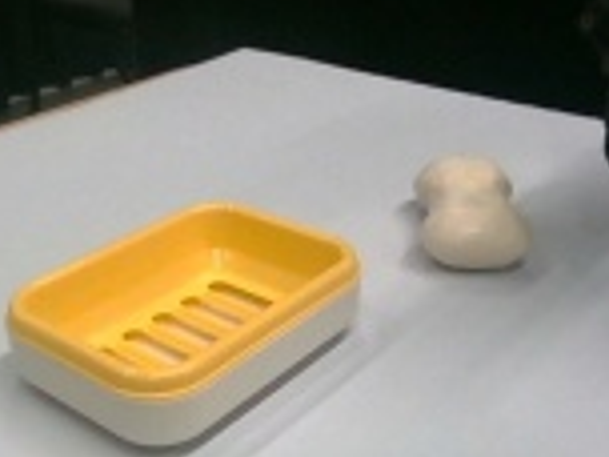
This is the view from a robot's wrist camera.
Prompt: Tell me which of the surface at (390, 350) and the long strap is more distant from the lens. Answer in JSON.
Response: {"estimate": null}

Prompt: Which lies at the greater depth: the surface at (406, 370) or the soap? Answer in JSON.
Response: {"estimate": "soap"}

